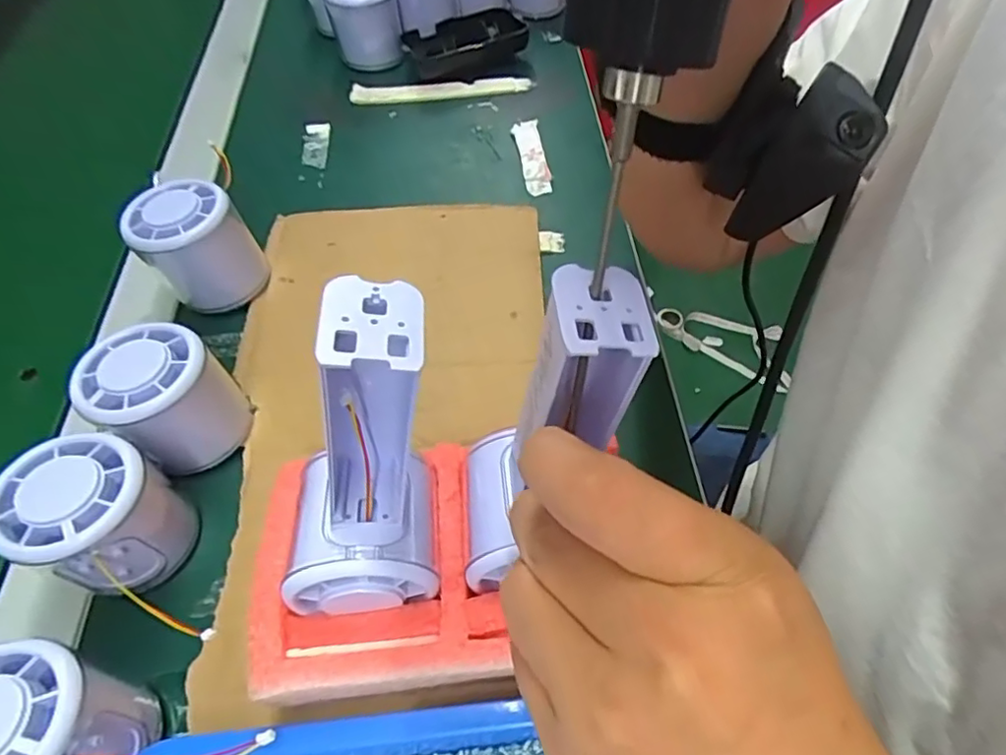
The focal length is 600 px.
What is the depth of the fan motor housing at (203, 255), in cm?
35.8
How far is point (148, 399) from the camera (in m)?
0.27
